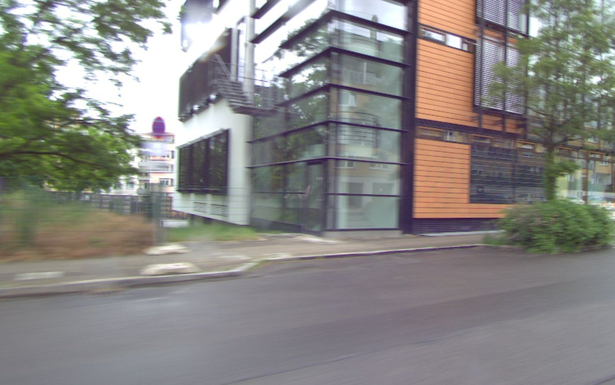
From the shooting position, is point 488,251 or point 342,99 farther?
point 342,99

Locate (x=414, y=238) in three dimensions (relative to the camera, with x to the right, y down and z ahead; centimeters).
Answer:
(335, 137, 1306)

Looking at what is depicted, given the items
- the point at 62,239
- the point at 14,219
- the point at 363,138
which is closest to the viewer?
the point at 62,239

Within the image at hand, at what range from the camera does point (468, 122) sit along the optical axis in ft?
51.4

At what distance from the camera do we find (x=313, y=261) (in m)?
9.50

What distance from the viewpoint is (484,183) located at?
16205 mm

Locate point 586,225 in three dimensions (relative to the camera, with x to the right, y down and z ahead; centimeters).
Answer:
(775, 88, 1145)

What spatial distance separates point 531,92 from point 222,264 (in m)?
10.2

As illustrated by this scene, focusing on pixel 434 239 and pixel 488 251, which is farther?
pixel 434 239

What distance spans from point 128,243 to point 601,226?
1260 centimetres

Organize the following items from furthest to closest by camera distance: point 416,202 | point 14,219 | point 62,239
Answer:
1. point 416,202
2. point 14,219
3. point 62,239

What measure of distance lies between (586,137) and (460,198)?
4.98 m

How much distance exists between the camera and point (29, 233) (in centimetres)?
891

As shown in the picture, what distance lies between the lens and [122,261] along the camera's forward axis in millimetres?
8710

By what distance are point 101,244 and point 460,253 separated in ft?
27.9

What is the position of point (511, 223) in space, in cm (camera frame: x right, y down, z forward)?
(586, 86, 1192)

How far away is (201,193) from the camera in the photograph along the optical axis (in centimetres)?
2453

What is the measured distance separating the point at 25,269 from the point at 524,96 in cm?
1230

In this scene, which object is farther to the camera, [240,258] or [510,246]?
[510,246]

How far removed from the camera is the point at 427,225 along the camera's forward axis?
48.9 ft

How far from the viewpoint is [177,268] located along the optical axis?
25.4 ft

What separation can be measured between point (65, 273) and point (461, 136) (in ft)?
45.1

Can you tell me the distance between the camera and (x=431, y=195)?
14.8 metres
